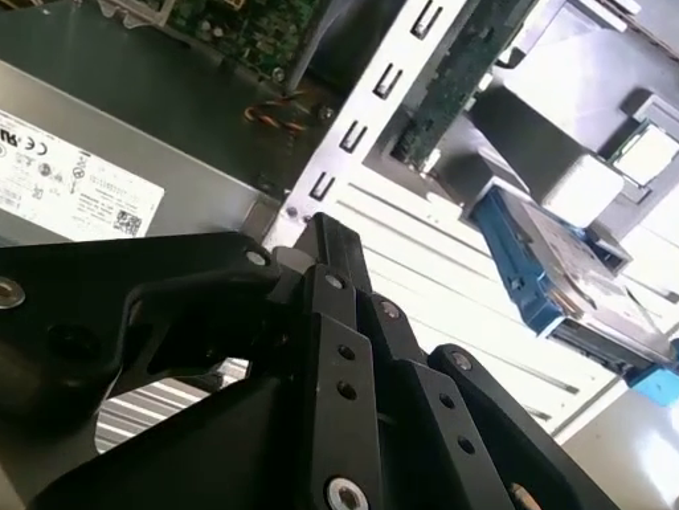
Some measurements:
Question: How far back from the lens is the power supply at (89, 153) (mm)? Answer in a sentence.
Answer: Along the camera's viewing axis, the power supply at (89, 153) is 201 millimeters out.

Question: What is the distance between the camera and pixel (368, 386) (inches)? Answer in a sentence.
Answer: The range from the camera to pixel (368, 386) is 3.4 inches.

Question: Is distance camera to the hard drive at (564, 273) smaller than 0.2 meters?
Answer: No.

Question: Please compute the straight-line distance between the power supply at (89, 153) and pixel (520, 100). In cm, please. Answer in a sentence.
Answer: The segment joining the power supply at (89, 153) and pixel (520, 100) has a length of 24.1 centimeters.

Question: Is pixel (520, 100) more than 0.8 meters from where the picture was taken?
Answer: No.

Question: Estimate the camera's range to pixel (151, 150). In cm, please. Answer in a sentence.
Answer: From the lens, pixel (151, 150) is about 20.2 centimeters away.

